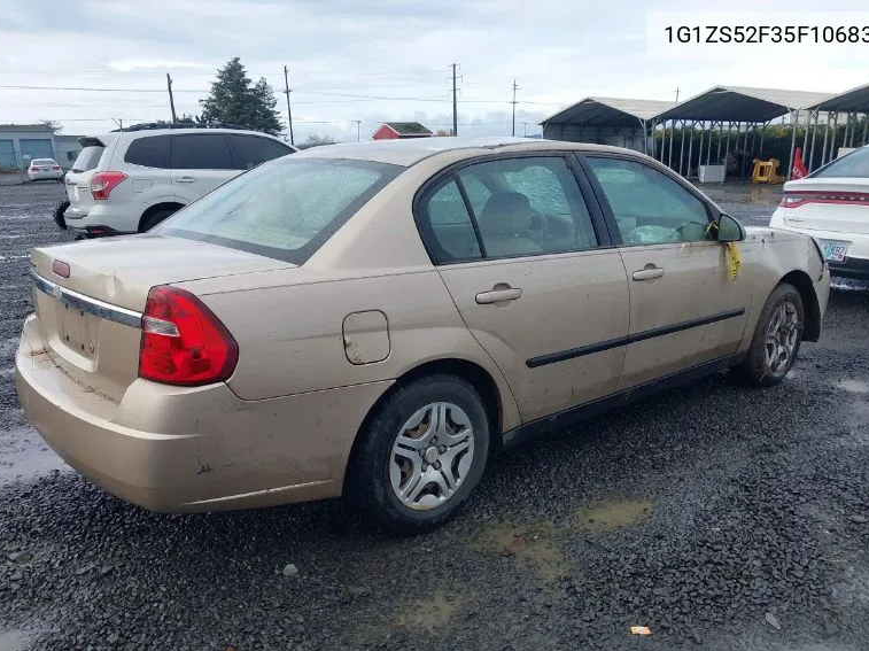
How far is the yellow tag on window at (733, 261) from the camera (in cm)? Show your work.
Edge pixels: (731, 242), (736, 279)
True size: about 20.5 cm
Size in pixels = sqrt((736 - 731)^2 + (279 - 242)^2) = 37 px
Focal length: about 770 px
Depth = focal length * true size / size in pixels = 770 * 20.5 / 37 = 426.6 cm
